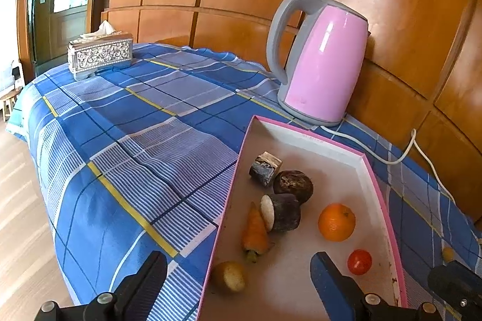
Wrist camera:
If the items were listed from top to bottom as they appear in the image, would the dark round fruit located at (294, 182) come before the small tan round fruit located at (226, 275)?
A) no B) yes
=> B
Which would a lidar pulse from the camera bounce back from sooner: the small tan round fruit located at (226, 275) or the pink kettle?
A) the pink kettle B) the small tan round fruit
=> B
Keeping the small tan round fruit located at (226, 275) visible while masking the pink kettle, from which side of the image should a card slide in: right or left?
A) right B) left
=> A
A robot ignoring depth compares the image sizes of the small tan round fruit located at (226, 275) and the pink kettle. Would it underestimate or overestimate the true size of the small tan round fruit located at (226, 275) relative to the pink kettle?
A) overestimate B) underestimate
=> A
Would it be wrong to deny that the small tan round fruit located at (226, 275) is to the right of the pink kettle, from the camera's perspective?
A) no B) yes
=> A
